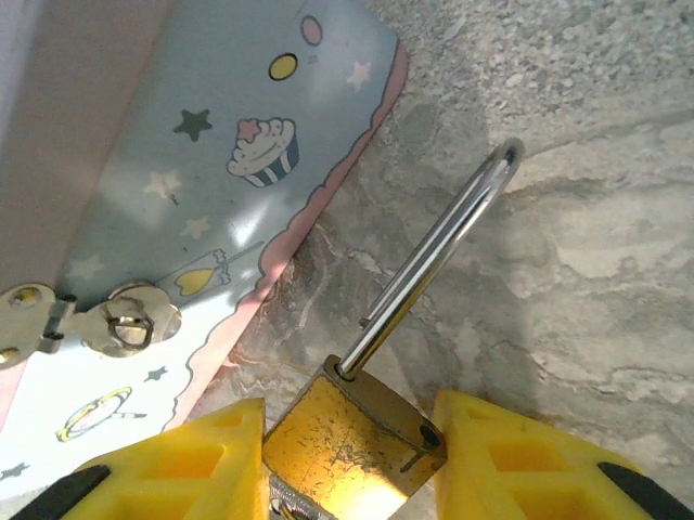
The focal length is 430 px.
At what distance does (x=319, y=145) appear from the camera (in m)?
0.10

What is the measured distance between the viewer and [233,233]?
0.10 m

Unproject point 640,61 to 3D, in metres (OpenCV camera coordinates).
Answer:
(0.053, -0.036, 0.076)

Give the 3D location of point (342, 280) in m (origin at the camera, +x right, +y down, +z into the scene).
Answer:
(-0.002, 0.006, 0.115)

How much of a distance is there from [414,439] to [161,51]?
0.248 ft

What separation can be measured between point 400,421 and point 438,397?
0.052ft

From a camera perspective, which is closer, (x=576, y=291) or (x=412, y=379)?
(x=576, y=291)

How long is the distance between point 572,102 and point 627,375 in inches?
2.07

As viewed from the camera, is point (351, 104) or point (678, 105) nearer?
point (678, 105)

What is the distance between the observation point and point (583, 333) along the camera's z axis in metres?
0.08

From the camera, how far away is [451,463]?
7.4 cm

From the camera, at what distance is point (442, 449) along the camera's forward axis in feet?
0.25

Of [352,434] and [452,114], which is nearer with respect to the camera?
[352,434]

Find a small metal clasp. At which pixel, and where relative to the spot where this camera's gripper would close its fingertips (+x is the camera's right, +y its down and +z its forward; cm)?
(120, 326), offset (-5.2, -2.1, 0.1)

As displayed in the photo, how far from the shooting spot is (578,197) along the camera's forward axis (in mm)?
81

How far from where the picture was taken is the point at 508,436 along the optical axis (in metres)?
0.07

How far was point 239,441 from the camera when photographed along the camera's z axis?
0.235 ft
